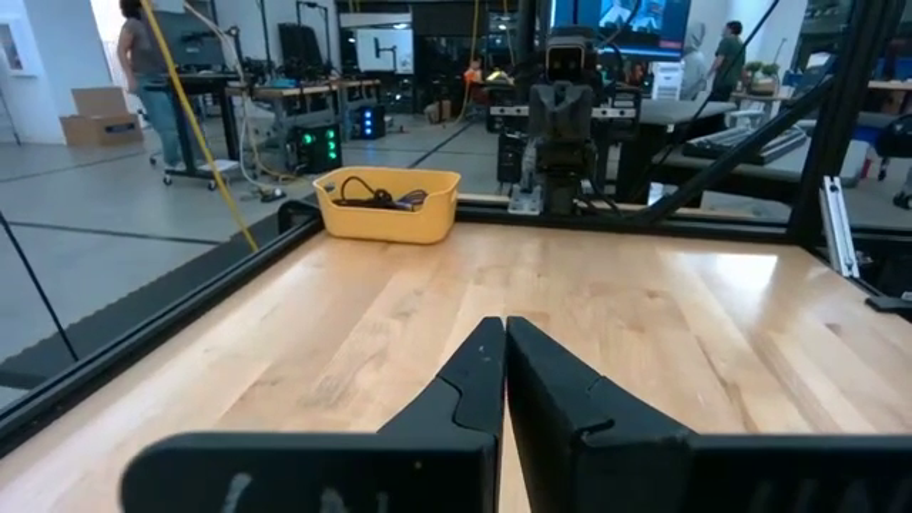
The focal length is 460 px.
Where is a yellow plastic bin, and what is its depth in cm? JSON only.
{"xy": [419, 227], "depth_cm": 64.6}
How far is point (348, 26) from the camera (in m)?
5.239
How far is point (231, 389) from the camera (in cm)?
36.1
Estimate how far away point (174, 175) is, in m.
4.482
